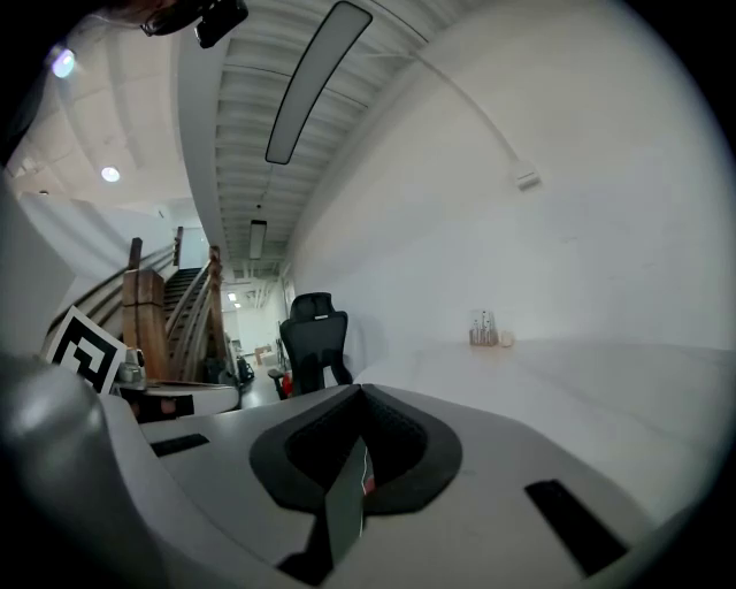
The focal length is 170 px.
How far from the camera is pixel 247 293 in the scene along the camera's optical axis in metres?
3.507

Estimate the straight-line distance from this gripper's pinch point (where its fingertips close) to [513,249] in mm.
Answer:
690

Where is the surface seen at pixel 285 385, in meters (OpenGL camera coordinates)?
(-0.579, -0.644, -1.106)

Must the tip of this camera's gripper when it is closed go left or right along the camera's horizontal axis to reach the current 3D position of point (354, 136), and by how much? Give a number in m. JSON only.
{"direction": "left", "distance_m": 0.088}

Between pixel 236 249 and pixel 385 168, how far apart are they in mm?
2877

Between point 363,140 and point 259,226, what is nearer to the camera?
point 363,140

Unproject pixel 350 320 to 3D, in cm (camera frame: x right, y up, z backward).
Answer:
(-13.0, -19.3, -139.4)

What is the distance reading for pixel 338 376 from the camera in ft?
3.774

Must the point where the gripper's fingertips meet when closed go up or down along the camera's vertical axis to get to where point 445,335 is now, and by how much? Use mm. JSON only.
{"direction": "down", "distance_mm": 124}

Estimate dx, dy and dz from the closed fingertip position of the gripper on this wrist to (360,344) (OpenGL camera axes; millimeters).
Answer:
(-36, -315, -1197)

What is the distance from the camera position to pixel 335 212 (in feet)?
4.777

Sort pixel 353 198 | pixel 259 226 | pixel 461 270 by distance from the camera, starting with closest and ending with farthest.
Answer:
pixel 461 270 → pixel 353 198 → pixel 259 226

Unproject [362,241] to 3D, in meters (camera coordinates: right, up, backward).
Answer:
(-0.023, 0.389, -1.178)

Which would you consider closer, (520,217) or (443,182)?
(520,217)

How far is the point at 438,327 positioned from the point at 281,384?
44.82 inches

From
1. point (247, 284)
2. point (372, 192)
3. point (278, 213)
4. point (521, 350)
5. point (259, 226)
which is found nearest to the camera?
point (521, 350)

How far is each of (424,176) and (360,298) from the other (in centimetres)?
86.7

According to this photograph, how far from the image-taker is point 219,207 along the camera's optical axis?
153.7cm

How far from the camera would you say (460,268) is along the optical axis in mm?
668

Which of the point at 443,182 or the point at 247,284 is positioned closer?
the point at 443,182

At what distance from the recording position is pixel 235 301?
10.902 ft

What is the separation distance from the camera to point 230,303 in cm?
323.5

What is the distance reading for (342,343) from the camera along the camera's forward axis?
126.7 cm

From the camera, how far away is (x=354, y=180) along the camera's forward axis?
1194 mm

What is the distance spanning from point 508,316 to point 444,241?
409 mm

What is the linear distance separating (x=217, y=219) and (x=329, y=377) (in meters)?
2.310

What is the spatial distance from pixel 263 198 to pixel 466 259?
2210 millimetres
